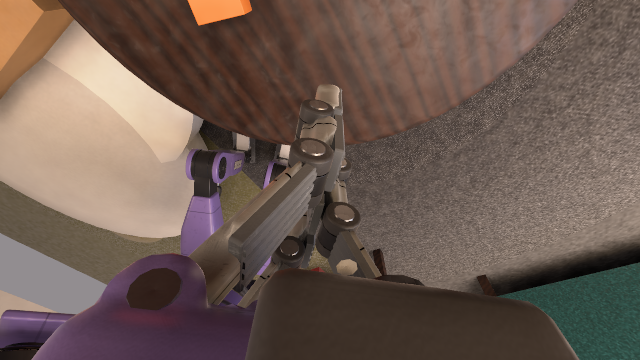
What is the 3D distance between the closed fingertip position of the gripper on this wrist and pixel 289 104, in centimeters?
50.5

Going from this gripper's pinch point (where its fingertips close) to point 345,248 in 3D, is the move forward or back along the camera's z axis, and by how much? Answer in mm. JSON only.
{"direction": "back", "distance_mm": 58}

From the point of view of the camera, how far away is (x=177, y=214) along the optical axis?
130.5 cm

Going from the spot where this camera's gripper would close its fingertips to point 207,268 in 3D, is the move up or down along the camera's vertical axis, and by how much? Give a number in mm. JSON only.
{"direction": "down", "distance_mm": 32}

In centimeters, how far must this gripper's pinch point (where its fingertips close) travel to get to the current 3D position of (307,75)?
48.2

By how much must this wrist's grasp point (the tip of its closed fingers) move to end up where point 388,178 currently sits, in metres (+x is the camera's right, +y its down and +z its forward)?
(0.348, 0.006, 1.181)

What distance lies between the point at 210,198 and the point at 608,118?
1603 millimetres

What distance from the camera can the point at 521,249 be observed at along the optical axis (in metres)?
1.661

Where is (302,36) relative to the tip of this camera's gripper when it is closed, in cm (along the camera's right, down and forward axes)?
(-3.5, -27.9, 38.2)

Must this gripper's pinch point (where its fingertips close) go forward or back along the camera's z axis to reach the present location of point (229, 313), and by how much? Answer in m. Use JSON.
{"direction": "back", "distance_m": 0.111}

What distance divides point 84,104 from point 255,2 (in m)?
0.824

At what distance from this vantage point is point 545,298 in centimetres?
155.7

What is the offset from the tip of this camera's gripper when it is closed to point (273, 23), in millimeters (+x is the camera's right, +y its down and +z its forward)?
(-92, -297, 368)

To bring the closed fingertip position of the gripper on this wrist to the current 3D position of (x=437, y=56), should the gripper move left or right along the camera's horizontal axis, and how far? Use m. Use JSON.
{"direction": "right", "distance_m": 0.247}

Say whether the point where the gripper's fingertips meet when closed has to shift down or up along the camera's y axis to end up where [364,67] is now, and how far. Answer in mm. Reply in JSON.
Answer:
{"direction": "up", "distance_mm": 230}

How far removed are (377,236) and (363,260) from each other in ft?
5.231

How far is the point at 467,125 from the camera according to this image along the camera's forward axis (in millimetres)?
1144

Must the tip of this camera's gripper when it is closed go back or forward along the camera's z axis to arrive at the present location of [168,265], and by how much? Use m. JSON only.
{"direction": "back", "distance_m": 0.107}

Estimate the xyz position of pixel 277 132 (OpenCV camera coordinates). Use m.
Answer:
(-0.109, -0.121, 0.673)

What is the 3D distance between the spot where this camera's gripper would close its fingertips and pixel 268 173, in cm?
61.3
